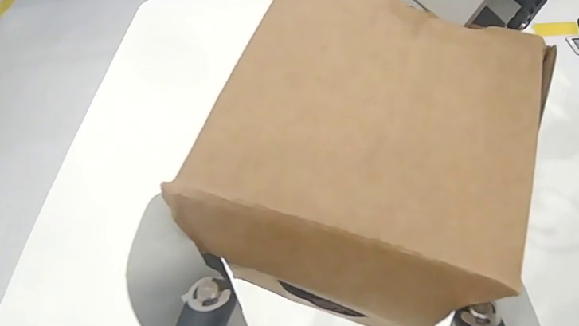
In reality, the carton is 7.6 cm wide.
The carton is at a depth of 8.9 cm.
